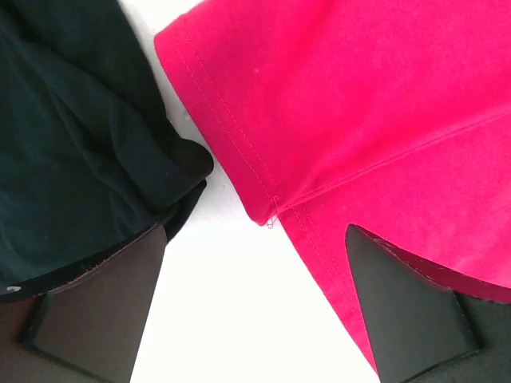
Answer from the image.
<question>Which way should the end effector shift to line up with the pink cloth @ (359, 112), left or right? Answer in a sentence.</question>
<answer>The pink cloth @ (359, 112) is positioned to the gripper's right.</answer>
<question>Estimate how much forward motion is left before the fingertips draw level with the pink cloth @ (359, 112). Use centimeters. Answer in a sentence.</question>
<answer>The forward offset of the pink cloth @ (359, 112) from the gripper's fingertips along the approach axis is 4.7 cm.</answer>
